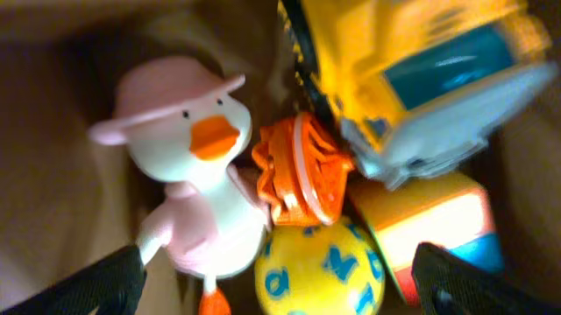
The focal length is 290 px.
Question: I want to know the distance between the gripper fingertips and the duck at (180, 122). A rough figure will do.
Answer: About 6 cm.

